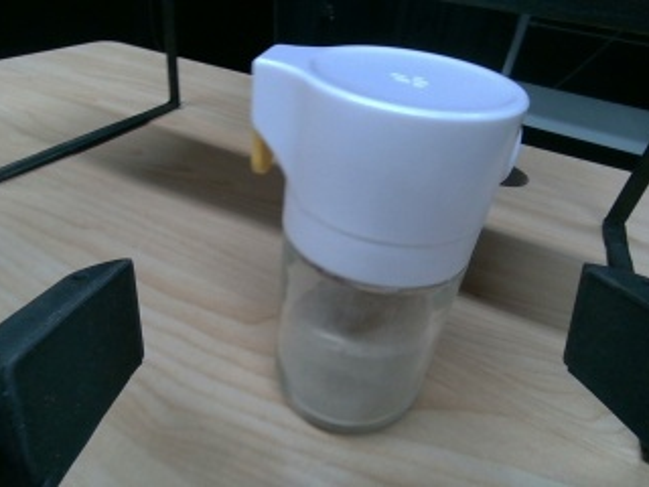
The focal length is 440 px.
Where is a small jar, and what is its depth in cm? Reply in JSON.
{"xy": [357, 329], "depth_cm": 9.7}
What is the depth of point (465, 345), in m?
0.148
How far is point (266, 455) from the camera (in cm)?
11.3
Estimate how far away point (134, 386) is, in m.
0.125
